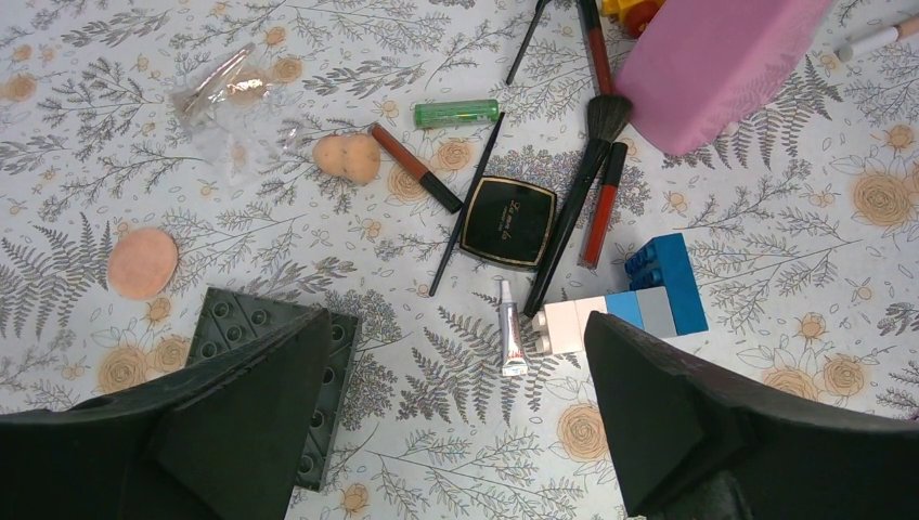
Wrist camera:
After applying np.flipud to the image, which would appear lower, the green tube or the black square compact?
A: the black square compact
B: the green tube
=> B
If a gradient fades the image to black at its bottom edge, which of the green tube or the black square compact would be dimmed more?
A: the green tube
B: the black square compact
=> B
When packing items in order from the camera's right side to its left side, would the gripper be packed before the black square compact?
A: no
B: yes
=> A
